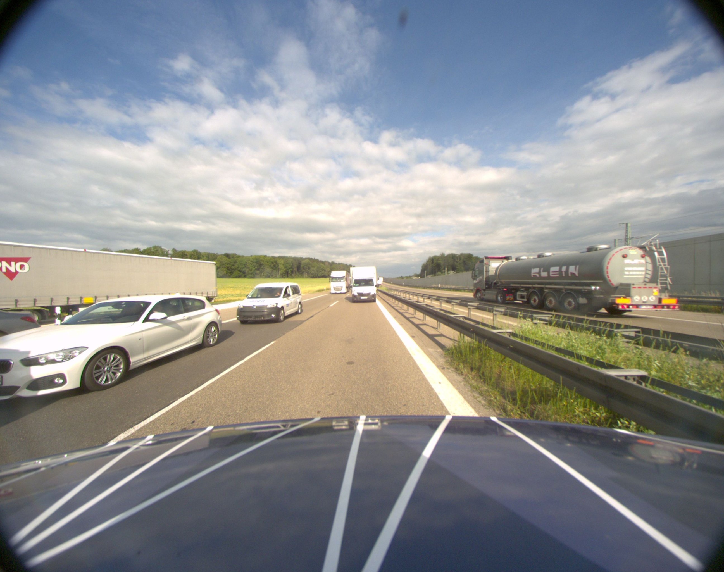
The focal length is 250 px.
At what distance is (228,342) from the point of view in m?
7.79

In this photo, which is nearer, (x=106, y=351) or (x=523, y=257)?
(x=106, y=351)

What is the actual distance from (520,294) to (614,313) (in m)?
6.28

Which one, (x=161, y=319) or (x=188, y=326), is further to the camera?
(x=188, y=326)

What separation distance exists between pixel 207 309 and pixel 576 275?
52.1 feet

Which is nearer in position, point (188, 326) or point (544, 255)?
point (188, 326)

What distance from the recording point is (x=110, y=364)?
4029mm

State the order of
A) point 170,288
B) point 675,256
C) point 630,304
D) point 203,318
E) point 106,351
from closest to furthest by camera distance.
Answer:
point 106,351
point 203,318
point 675,256
point 630,304
point 170,288

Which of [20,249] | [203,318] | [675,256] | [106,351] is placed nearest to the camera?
[106,351]

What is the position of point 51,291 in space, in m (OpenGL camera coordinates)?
(-16.34, -0.14, -13.33)

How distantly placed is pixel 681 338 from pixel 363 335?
9.56m

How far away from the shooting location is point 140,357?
180 inches

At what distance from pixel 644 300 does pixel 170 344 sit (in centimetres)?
1552

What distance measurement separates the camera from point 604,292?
36.2 feet

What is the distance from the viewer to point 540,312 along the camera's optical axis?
14.3 metres

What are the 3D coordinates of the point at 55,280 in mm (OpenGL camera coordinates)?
(-16308, 454, -13476)

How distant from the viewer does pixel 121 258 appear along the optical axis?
1635 centimetres

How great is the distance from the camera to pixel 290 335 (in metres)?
8.65

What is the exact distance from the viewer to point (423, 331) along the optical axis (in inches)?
337

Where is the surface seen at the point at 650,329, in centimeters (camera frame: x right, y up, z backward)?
(1027, -145, -911)

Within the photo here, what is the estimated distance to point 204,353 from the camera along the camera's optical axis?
6.44 m

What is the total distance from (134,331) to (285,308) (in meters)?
6.86

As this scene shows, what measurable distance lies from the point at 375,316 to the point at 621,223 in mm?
55855
